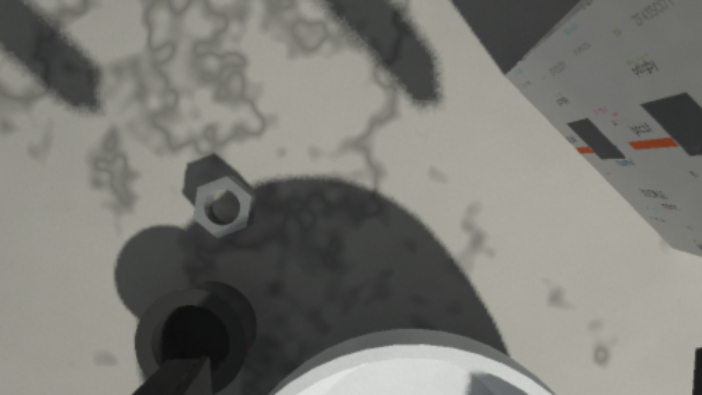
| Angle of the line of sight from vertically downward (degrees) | 5 |
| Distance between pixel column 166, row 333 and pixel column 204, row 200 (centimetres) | 4 |
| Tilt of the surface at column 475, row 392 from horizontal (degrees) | 0 |
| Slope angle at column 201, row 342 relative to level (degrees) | 0 |
